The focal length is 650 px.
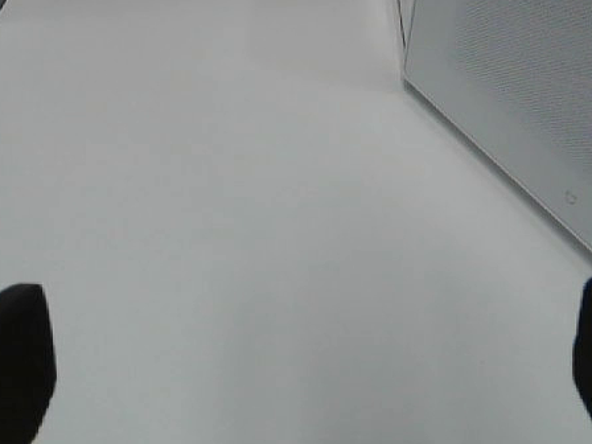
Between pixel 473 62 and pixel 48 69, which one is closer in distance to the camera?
pixel 473 62

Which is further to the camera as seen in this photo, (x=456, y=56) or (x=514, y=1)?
(x=456, y=56)

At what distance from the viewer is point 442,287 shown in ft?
1.336

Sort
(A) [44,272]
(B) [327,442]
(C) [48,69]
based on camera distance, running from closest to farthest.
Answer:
(B) [327,442] < (A) [44,272] < (C) [48,69]

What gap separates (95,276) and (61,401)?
78mm

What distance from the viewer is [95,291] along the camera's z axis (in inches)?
16.09

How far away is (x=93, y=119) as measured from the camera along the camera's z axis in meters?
0.502

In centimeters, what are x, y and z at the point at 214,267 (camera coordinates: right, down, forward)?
(-5.1, 2.8, 41.8)

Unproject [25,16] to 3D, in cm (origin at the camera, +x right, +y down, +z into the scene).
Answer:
(-24.3, -18.5, 58.3)

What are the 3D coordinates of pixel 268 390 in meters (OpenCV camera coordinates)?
(-0.015, 0.091, 0.369)

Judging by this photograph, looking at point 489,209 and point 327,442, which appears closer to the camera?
point 327,442

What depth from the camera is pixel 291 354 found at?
381 millimetres

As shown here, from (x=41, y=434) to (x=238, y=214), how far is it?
0.170 meters

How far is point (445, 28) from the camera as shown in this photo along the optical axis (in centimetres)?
45.0

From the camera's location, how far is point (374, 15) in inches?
22.71

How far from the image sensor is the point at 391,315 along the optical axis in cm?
39.6

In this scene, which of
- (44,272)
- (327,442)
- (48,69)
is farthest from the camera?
(48,69)

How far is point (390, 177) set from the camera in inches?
18.17

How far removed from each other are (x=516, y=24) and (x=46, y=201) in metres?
0.328

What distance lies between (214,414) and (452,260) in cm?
17.2

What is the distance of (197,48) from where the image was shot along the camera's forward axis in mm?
552

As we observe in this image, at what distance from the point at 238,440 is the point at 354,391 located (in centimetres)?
6.7

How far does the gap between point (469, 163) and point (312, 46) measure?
17.6 centimetres
